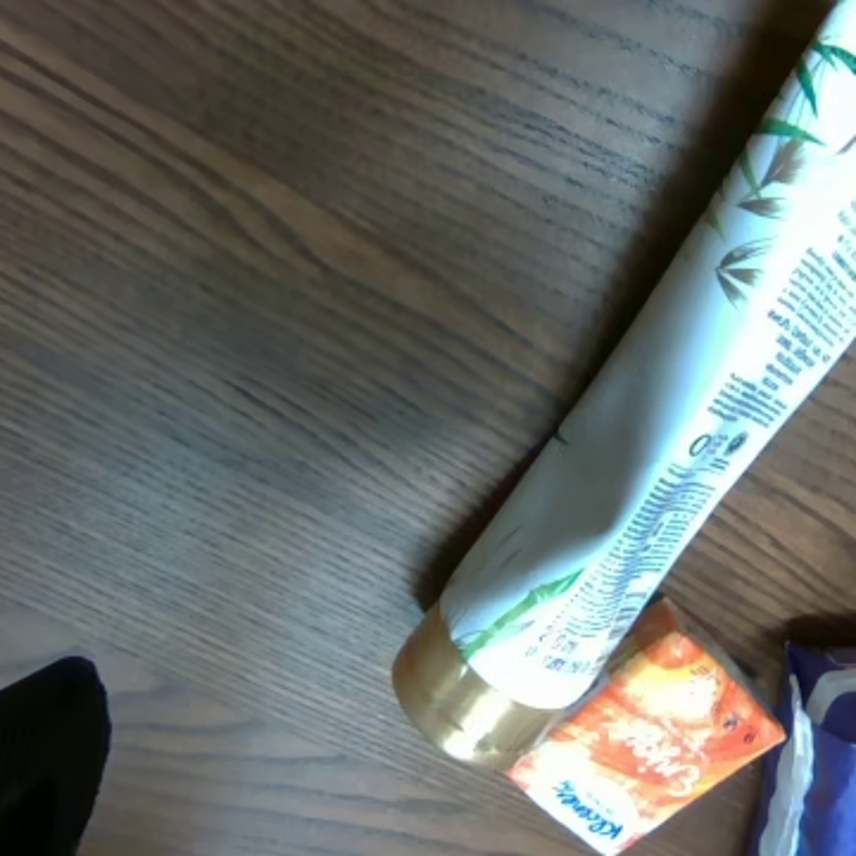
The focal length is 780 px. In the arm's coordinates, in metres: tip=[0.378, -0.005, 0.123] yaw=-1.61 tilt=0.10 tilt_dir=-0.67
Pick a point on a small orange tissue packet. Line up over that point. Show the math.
Small orange tissue packet: pixel (671, 724)
Where the gripper would land: (467, 380)
Offset right in the image ≈ 0.060 m
Offset up in the image ≈ -0.101 m
Image right, in the arm's axes = (cos(yaw), sin(yaw)) = (cos(-1.61), sin(-1.61)) = (-0.039, -0.999)
Image up, in the arm's axes = (-sin(yaw), cos(yaw)) = (0.999, -0.039)
Move = offset right × image right + offset up × image up = 0.060 × (-0.039, -0.999) + (-0.101) × (0.999, -0.039) = (-0.103, -0.056) m
Goal = tip + move = (0.378, -0.005) + (-0.103, -0.056) = (0.275, -0.061) m
Length of the move = √((-0.103)² + (-0.056)²) = 0.117 m
Lined up before the move (within 0.02 m)? 0.117 ≥ 0.02, so no
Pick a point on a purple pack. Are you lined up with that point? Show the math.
Purple pack: pixel (840, 804)
Where the gripper would land: (467, 380)
Offset right in the image ≈ 0.103 m
Offset up in the image ≈ -0.111 m
Image right, in the arm's axes = (cos(yaw), sin(yaw)) = (cos(-1.61), sin(-1.61)) = (-0.039, -0.999)
Image up, in the arm's axes = (-sin(yaw), cos(yaw)) = (0.999, -0.039)
Move = offset right × image right + offset up × image up = 0.103 × (-0.039, -0.999) + (-0.111) × (0.999, -0.039) = (-0.115, -0.099) m
Goal = tip + move = (0.378, -0.005) + (-0.115, -0.099) = (0.263, -0.104) m
Length of the move = √((-0.115)² + (-0.099)²) = 0.152 m
Lined up (within 0.02 m)? 0.152 ≥ 0.02, so no
